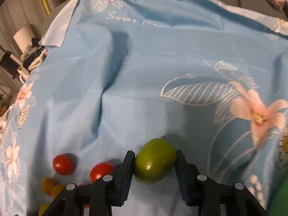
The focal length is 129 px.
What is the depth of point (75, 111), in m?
0.142
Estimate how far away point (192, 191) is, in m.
0.069
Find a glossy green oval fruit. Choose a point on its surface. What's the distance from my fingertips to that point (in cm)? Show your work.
Where the fingertips would meet: at (156, 156), depth ≈ 12.9 cm
Glossy green oval fruit: at (154, 161), depth ≈ 9.5 cm
Forward = object depth - fingertip depth = 9.5 - 12.9 = -3.4 cm
Right of the fingertips ≈ -0.2 cm
Down from the fingertips ≈ -0.5 cm
Straight-line distance = √(forward² + right² + down²) = √((-3.4)² + (-0.2)² + (-0.5)²) = 3.4 cm
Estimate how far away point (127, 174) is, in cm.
8.4
